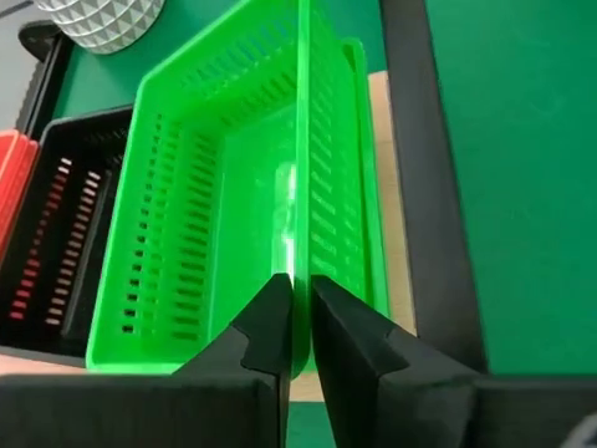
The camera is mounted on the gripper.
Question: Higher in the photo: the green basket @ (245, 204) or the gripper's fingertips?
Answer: The green basket @ (245, 204)

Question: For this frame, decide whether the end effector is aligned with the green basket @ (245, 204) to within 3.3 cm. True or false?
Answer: True

